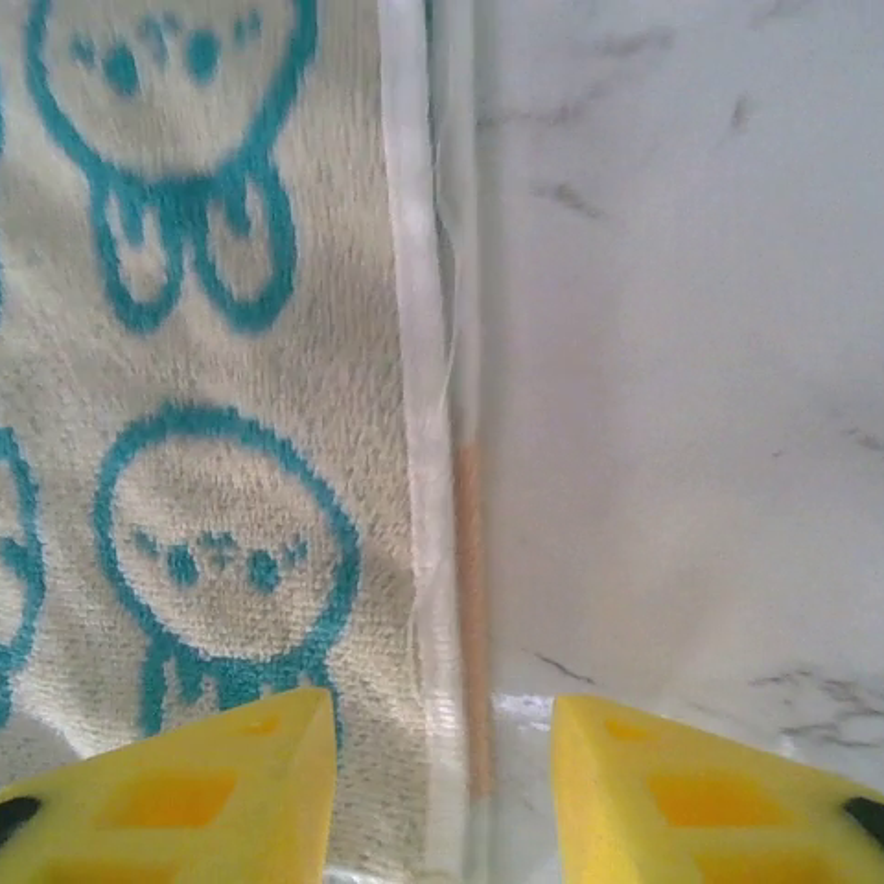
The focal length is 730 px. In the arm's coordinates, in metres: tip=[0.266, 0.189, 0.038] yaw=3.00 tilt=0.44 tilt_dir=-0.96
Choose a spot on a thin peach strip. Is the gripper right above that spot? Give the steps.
Thin peach strip: at (472, 590)
Spot straight below the gripper: (491, 655)
Offset right in the image ~ -0.003 m
Offset up in the image ~ 0.011 m
Image right, in the arm's axes = (cos(yaw), sin(yaw)) = (cos(3.00), sin(3.00)) = (-0.990, 0.141)
Image up, in the arm's axes = (-sin(yaw), cos(yaw)) = (-0.141, -0.990)
Move = offset right * image right + offset up * image up = -0.003 * (-0.990, 0.141) + 0.011 * (-0.141, -0.990) = (0.001, -0.011) m
New position = tip + move = (0.266, 0.189) + (0.001, -0.011) = (0.267, 0.178) m
Distance to move = sqrt(0.001**2 + (-0.011)**2) = 0.011 m
Lined up (within 0.02 m)? 0.011 < 0.02, so yes
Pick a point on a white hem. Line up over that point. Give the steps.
White hem: at (413, 369)
Spot straight below the gripper: (491, 655)
Offset right in the image ~ -0.013 m
Offset up in the image ~ 0.046 m
Image right, in the arm's axes = (cos(yaw), sin(yaw)) = (cos(3.00), sin(3.00)) = (-0.990, 0.141)
Image up, in the arm's axes = (-sin(yaw), cos(yaw)) = (-0.141, -0.990)
Move = offset right * image right + offset up * image up = -0.013 * (-0.990, 0.141) + 0.046 * (-0.141, -0.990) = (0.006, -0.047) m
New position = tip + move = (0.266, 0.189) + (0.006, -0.047) = (0.272, 0.142) m
Distance to move = sqrt(0.006**2 + (-0.047)**2) = 0.047 m
Lined up to begin with (within 0.02 m)? 0.047 >= 0.02, so no
